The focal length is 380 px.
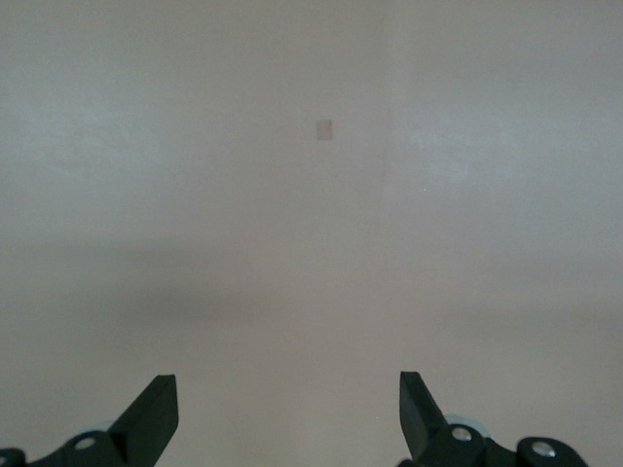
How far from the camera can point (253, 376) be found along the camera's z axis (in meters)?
0.61

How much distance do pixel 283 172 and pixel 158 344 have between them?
34.1 centimetres

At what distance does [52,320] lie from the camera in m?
0.59

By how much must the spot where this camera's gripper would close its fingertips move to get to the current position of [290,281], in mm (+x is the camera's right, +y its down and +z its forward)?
(-27, 7, 429)

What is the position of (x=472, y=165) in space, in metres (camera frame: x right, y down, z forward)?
(0.241, -0.110, 0.574)

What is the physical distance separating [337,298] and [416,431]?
474 millimetres

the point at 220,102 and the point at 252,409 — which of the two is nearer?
the point at 220,102

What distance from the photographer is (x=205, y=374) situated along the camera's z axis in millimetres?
612

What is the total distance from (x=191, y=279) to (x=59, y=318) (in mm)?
221

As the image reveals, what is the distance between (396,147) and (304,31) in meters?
0.21

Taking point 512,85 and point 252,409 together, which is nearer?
point 512,85

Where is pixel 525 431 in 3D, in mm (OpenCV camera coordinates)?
(359, 330, 637)

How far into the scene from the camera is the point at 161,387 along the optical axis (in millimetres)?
138

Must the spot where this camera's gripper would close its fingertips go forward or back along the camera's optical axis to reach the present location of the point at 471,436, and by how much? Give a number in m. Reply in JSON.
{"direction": "back", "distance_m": 0.063}

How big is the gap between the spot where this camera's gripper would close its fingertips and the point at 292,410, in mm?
511

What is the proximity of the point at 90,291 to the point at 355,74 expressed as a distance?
0.53m

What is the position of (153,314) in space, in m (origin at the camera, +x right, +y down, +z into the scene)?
(-0.256, 0.122, 0.596)

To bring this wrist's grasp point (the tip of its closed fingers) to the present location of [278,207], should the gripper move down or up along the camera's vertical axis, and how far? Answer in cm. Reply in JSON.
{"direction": "up", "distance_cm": 10.8}

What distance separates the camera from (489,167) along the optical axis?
575mm

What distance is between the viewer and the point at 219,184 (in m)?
0.57

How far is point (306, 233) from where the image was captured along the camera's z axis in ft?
1.91

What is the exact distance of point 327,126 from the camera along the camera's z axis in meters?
0.56

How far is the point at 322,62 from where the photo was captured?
54.9cm

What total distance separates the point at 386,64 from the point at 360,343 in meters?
0.43

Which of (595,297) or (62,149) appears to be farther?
(595,297)
